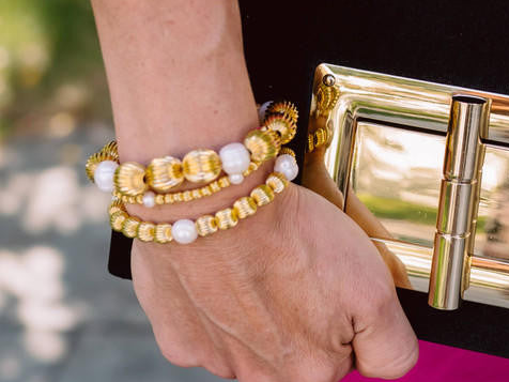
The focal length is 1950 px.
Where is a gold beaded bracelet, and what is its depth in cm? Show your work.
Position in the image: (198, 159)
Endpoints: (93, 181), (296, 130)
Span in the image = √((296 - 93)² + (181 - 130)²) = 209 px
Real span ≈ 7.7 cm
Depth = focal length · real span / span in the image = 1950 · 7.7 / 209 = 71.8 cm
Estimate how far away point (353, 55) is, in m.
0.768
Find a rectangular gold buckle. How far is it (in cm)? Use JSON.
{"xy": [477, 188], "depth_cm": 76.2}
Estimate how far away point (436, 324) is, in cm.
79.0
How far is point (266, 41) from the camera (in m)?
0.778
